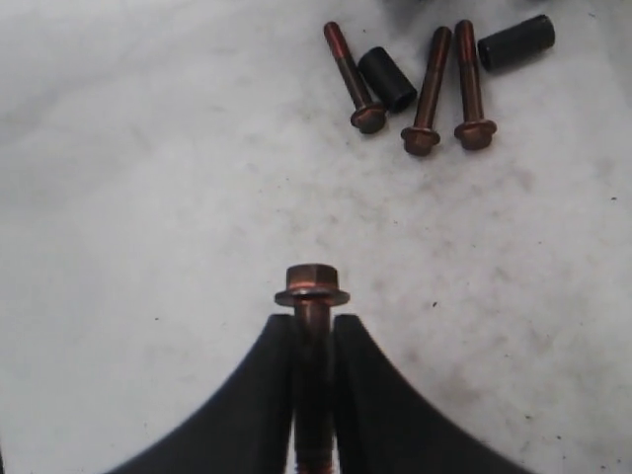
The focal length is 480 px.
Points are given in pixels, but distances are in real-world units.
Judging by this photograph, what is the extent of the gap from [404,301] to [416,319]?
0.41 inches

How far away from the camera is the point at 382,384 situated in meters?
0.084

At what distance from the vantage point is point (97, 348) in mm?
277

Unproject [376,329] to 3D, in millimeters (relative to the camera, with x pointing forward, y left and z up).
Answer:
(245, -30, -58)

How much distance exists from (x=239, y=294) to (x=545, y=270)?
0.515ft

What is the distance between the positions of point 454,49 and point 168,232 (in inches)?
7.59

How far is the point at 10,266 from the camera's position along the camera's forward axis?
0.990 feet

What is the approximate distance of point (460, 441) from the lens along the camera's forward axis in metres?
0.068

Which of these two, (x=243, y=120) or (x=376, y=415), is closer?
(x=376, y=415)

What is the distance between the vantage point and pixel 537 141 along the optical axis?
0.248m

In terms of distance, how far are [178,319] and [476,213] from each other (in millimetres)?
171

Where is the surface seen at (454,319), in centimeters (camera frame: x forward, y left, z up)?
(23.8, -6.8, -5.1)

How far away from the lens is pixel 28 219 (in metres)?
0.307

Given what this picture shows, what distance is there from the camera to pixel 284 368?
0.090 meters

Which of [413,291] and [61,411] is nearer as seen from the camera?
[413,291]

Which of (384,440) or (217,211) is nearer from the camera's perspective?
(384,440)

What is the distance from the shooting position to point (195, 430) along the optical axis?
69 millimetres

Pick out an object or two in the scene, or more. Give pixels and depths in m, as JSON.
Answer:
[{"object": "held bolt", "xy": [311, 297], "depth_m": 0.110}]
